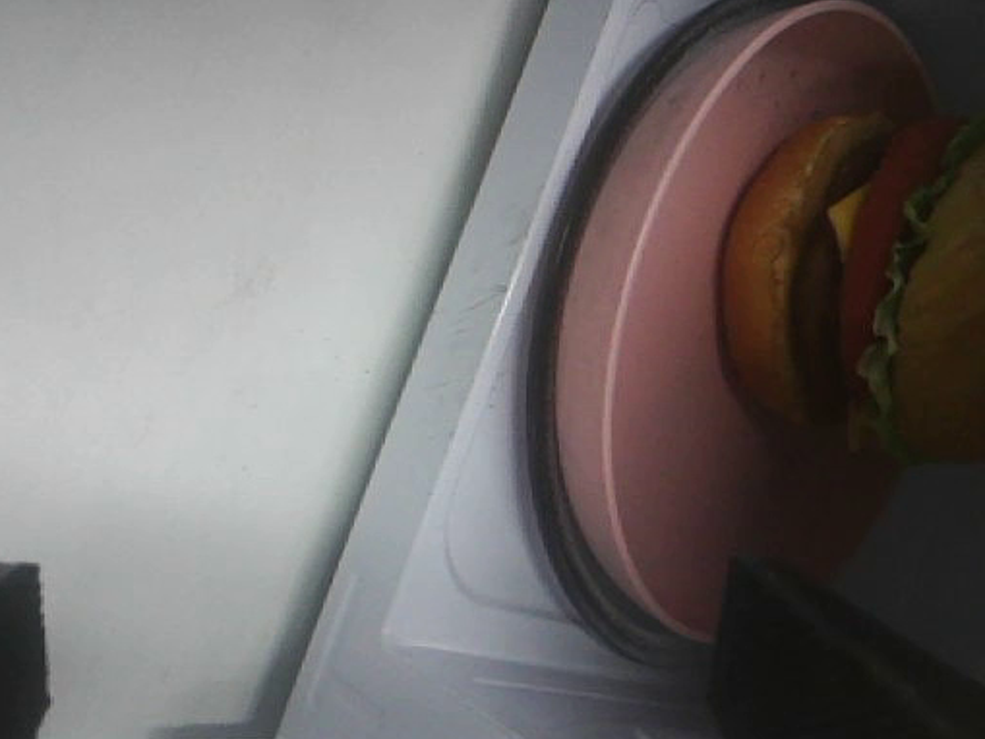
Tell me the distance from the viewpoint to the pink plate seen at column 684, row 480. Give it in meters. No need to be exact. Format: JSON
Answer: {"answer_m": 0.33}
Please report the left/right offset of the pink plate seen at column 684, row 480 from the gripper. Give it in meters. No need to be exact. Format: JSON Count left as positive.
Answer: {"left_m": -0.11}
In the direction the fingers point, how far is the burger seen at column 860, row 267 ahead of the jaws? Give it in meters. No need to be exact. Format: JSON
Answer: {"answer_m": 0.17}
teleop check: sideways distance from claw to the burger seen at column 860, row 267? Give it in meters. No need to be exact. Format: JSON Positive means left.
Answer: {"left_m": -0.14}
